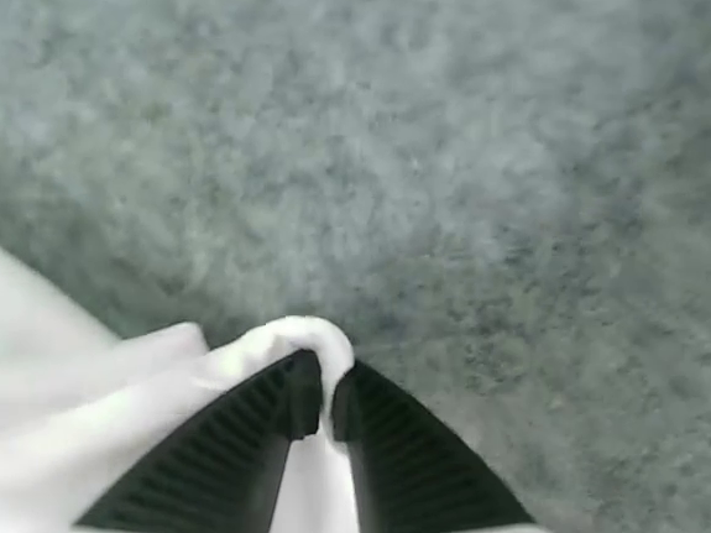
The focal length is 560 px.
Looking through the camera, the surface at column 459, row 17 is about 9.8 cm away.
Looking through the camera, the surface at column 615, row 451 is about 13.6 cm away.
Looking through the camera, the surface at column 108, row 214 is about 11.3 cm away.
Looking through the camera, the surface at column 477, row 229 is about 11.4 cm away.
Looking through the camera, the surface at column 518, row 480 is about 13.9 cm away.
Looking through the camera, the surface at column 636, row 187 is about 11.0 cm away.
